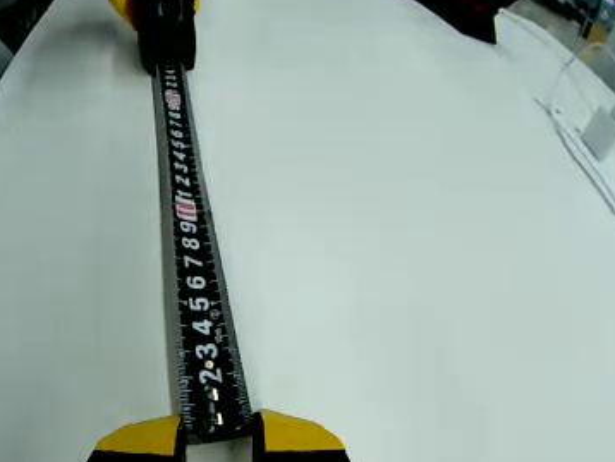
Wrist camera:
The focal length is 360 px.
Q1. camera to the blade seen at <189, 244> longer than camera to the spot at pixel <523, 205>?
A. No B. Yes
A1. A. No

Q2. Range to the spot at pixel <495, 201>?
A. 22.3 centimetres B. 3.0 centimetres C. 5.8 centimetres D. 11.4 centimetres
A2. A. 22.3 centimetres

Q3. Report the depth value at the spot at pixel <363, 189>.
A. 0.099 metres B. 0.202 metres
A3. B. 0.202 metres

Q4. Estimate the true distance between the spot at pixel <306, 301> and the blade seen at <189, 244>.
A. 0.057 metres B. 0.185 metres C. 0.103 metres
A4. A. 0.057 metres

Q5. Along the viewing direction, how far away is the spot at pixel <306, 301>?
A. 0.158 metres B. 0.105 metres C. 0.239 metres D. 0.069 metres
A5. A. 0.158 metres

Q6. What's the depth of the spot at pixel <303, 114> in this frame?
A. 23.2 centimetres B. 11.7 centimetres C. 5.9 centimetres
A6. A. 23.2 centimetres

